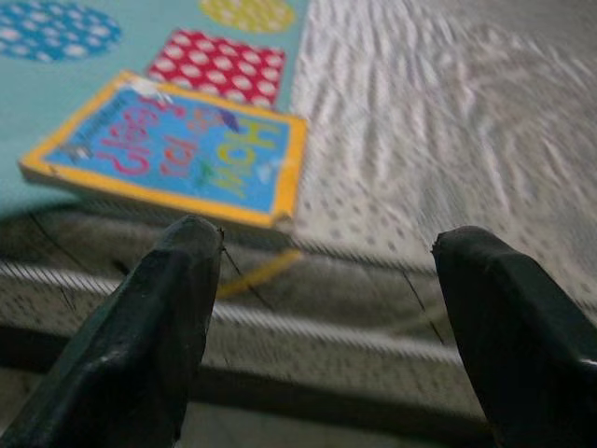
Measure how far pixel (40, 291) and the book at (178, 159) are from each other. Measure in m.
about 0.162 meters
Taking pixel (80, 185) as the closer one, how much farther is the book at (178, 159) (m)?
about 0.043 meters
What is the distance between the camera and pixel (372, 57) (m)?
about 0.540 meters
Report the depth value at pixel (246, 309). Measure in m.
about 0.307 meters
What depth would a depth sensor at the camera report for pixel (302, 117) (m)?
about 0.407 meters
